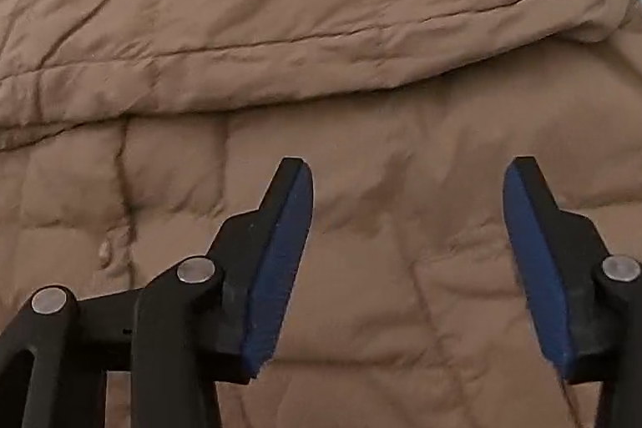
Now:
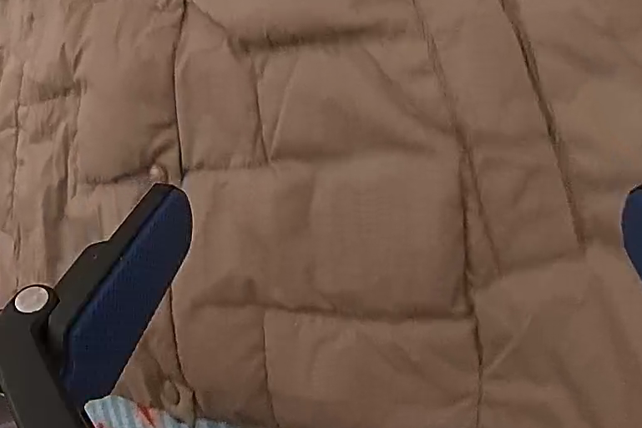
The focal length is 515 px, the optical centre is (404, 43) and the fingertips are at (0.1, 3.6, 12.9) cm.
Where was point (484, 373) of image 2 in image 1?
out of view
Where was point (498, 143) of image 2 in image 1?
out of view
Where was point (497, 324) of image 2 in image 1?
out of view
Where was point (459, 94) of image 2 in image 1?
[488, 427]
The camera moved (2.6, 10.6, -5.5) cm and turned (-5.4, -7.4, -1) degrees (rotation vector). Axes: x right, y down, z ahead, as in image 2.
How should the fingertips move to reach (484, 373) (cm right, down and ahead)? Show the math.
In image 1: out of view, so can't triangulate
Estimated depth ≈ 18.1 cm
Right of the camera ≈ 3.3 cm
Down from the camera ≈ 13.8 cm
From the fingertips = (right, down, depth) - fingertips = (3.3, 13.8, 18.1) - (0.1, 3.6, 12.9) = (3.2, 10.2, 5.2) cm
Between the fingers? no
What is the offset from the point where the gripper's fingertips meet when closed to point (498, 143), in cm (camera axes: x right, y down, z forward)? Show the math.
In image 1: out of view, so can't triangulate
Estimated depth ≈ 20.3 cm
Right of the camera ≈ 3.8 cm
Down from the camera ≈ 4.1 cm
From the fingertips = (right, down, depth) - fingertips = (3.8, 4.1, 20.3) - (0.1, 3.6, 12.9) = (3.7, 0.5, 7.4) cm
Between the fingers? no
